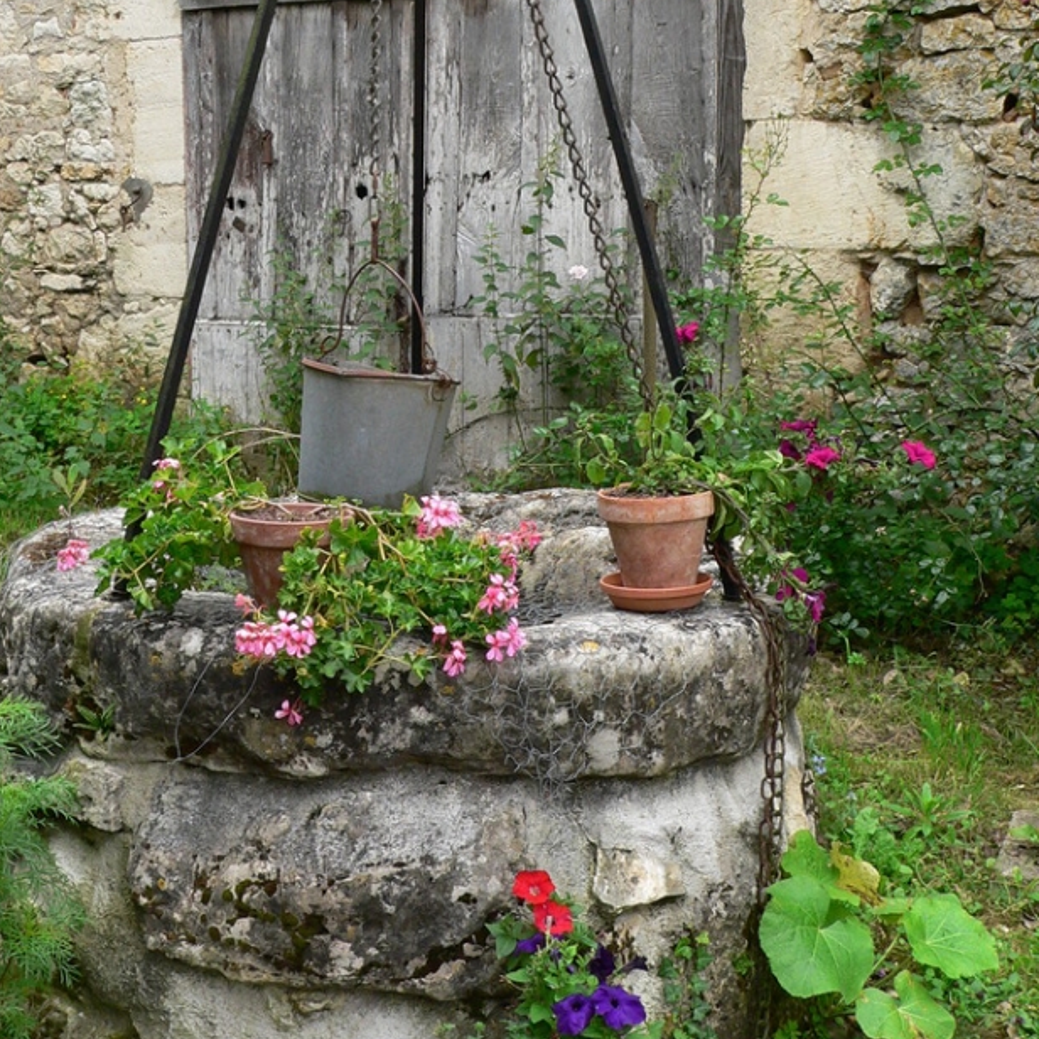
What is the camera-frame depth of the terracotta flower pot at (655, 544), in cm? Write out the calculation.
Edges: (655, 496), (655, 612)
Real span across the line of sight ≈ 19.9 cm
Span in the image = 612 - 496 = 116 px
Focal length ≈ 1560 px
Distance from the camera = focal length * real span / span in the image = 1560 * 19.9 / 116 = 267.6 cm
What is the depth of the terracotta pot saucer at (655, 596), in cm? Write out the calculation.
Edges: (600, 586), (711, 588)
Real span across the line of sight ≈ 19.1 cm
Span in the image = sqrt((711 - 600)^2 + (588 - 586)^2) = 111 px
Distance from the camera = focal length * real span / span in the image = 1560 * 19.1 / 111 = 268.4 cm
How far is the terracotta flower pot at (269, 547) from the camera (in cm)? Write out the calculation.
Edges: (230, 513), (339, 513)
Real span across the line of sight ≈ 18.0 cm
Span in the image = 339 - 230 = 109 px
Distance from the camera = focal length * real span / span in the image = 1560 * 18.0 / 109 = 257.6 cm
